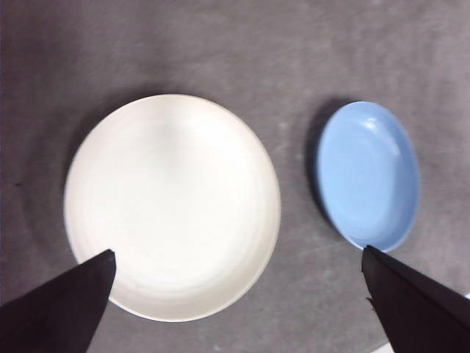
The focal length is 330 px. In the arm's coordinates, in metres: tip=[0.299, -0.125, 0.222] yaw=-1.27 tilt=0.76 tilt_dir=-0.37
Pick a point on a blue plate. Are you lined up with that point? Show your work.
Blue plate: pixel (368, 174)
Where the gripper would land, going straight down: (125, 253)
Gap right in the image ≈ 0.321 m
Gap up in the image ≈ 0.101 m
Image right, in the arm's axes = (cos(yaw), sin(yaw)) = (cos(-1.27), sin(-1.27)) = (0.296, -0.955)
Image up, in the arm's axes = (-sin(yaw), cos(yaw)) = (0.955, 0.296)
Move = gap right × image right + gap up × image up = 0.321 × (0.296, -0.955) + 0.101 × (0.955, 0.296) = (0.191, -0.277) m
Goal = tip + move = (0.299, -0.125) + (0.191, -0.277) = (0.490, -0.402) m
Distance to move = √(0.191² + (-0.277)²) = 0.336 m
Lined up (within 0.02 m)? 0.336 ≥ 0.02, so no
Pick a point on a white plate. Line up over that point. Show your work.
White plate: pixel (172, 187)
Where the gripper would land, going straight down: (125, 253)
Gap right in the image ≈ 0.039 m
Gap up in the image ≈ 0.060 m
Image right, in the arm's axes = (cos(yaw), sin(yaw)) = (cos(-1.27), sin(-1.27)) = (0.296, -0.955)
Image up, in the arm's axes = (-sin(yaw), cos(yaw)) = (0.955, 0.296)
Move = gap right × image right + gap up × image up = 0.039 × (0.296, -0.955) + 0.060 × (0.955, 0.296) = (0.069, -0.019) m
Goal = tip + move = (0.299, -0.125) + (0.069, -0.019) = (0.368, -0.144) m
Distance to move = √(0.069² + (-0.019)²) = 0.072 m
Lined up already (within 0.02 m)? 0.072 ≥ 0.02, so no
